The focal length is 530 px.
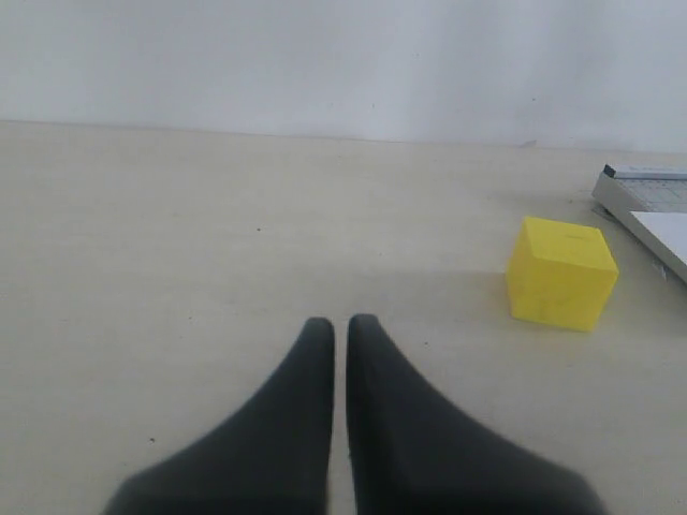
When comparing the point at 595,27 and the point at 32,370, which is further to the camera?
the point at 595,27

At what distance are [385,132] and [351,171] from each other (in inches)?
4.79

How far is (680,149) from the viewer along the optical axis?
0.755 m

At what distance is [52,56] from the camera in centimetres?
62.1

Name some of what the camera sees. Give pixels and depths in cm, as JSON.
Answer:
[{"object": "cube", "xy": [560, 274], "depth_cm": 38.9}]

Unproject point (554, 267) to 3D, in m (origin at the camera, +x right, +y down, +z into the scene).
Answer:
(0.155, 0.025, 0.387)

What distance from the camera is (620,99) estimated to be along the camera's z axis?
70.6cm

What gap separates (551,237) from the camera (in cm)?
41.4

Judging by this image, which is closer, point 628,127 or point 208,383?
point 208,383

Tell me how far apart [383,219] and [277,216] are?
4.17 inches

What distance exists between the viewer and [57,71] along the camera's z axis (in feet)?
2.070

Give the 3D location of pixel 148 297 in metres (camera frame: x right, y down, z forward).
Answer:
(-0.142, 0.047, 0.390)

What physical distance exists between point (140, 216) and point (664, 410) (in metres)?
0.439

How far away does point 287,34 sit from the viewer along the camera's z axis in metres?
0.627

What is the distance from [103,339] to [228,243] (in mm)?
139

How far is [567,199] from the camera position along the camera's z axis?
620 millimetres

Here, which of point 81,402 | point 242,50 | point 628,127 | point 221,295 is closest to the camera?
point 81,402

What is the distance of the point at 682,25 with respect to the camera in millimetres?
655
